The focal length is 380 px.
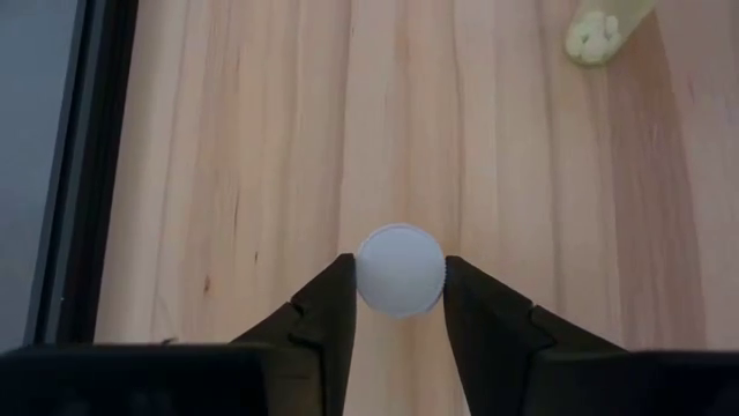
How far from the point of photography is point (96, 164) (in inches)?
7.74

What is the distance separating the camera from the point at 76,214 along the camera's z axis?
18.7 centimetres

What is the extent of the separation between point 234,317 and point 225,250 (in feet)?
0.106

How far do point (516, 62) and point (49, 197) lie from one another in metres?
0.236

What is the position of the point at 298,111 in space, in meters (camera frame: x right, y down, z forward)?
(-0.036, -0.050, 0.185)

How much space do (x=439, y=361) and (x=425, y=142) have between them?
9.4cm

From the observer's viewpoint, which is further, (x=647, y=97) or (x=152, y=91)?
(x=152, y=91)

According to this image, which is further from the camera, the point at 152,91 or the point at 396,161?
the point at 152,91

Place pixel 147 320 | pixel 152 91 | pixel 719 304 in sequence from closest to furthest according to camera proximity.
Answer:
1. pixel 719 304
2. pixel 147 320
3. pixel 152 91

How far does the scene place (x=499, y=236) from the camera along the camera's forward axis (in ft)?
0.512

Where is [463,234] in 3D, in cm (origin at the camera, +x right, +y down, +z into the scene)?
(3.9, 0.9, 15.9)

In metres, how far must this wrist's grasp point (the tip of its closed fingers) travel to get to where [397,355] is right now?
0.064

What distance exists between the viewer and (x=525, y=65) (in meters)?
0.164

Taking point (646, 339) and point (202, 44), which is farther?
point (202, 44)

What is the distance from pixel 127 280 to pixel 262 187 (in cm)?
8.7

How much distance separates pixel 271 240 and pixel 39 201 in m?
0.133

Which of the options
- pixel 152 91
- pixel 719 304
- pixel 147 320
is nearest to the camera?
pixel 719 304

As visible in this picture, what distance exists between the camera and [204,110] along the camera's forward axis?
0.646ft

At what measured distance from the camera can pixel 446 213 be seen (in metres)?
0.162

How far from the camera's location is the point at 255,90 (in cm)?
19.2

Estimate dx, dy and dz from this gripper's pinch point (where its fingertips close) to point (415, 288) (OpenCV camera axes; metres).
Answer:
(0.002, 0.002, -0.005)

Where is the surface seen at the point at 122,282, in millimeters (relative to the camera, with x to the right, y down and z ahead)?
(-129, 37, 192)

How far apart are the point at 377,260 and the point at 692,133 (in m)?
0.139

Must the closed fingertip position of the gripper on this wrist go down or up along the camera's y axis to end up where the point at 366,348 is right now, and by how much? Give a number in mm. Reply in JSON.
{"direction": "down", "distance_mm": 40}

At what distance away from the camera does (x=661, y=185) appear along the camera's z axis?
14.6 centimetres

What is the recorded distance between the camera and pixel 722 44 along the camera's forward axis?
0.488ft

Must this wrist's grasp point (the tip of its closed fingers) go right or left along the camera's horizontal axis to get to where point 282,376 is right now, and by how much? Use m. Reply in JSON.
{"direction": "left", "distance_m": 0.020}
